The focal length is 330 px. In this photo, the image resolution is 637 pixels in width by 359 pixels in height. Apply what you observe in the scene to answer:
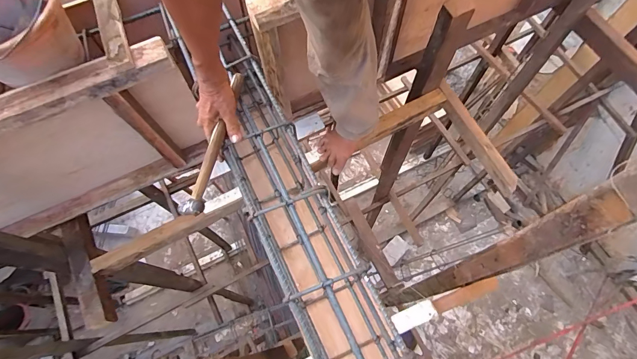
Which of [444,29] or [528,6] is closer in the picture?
[444,29]

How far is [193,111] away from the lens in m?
0.934

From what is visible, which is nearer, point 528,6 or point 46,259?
point 46,259

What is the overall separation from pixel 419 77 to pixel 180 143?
30.07 inches

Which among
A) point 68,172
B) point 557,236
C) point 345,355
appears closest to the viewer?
point 557,236

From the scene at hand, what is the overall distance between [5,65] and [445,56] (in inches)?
40.16

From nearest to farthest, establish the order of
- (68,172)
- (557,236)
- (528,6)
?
(557,236), (68,172), (528,6)

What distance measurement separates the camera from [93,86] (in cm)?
63.4

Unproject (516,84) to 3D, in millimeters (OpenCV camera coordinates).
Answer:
(942, -453, 1588)

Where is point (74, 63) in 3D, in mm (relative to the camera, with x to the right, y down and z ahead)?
(-499, -237, 684)

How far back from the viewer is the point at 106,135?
79.4cm

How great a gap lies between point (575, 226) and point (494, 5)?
92.6 cm

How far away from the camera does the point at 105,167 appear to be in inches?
36.46

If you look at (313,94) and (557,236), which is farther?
(313,94)

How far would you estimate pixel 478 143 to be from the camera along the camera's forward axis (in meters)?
1.048

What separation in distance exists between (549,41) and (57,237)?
1826mm

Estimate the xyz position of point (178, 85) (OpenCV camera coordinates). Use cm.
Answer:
(-34.7, -23.2, 82.9)

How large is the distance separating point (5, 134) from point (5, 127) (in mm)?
24

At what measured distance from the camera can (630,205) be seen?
40.4 centimetres

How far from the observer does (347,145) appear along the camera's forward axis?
1025 mm

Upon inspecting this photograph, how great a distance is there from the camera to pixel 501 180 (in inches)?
39.76

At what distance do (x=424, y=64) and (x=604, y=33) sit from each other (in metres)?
0.727

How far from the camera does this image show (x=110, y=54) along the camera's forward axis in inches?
25.08
